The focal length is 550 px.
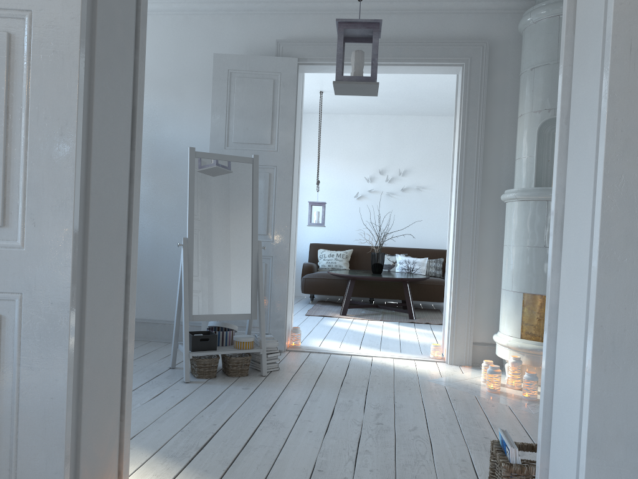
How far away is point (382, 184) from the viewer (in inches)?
328

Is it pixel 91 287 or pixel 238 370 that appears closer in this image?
pixel 91 287

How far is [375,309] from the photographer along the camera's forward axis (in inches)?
292

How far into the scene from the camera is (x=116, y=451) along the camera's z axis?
5.63 ft

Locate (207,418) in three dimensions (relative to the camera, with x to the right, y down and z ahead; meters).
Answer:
(-0.57, 0.86, 2.81)

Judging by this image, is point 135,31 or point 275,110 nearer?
point 135,31

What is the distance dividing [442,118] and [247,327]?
546 cm

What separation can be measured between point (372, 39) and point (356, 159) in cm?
567

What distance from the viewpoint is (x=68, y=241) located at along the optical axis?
142cm

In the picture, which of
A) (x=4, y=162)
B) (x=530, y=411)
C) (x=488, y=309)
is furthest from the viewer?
(x=488, y=309)

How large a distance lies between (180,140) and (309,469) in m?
3.17

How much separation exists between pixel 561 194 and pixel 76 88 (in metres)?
1.35

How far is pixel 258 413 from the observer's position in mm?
2918

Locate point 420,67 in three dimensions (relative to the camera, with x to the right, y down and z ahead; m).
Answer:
(0.80, -1.43, 4.36)

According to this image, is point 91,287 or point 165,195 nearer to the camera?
point 91,287

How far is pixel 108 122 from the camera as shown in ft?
5.13

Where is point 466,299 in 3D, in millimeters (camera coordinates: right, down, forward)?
(1139, 386, 4272)

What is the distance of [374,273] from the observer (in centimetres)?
705

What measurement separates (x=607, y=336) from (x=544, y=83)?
2.96 m

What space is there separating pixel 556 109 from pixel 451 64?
961mm

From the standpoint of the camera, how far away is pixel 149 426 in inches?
105

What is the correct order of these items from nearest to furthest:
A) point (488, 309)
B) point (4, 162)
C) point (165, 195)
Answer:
1. point (4, 162)
2. point (488, 309)
3. point (165, 195)

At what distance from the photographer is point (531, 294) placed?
3.72 meters
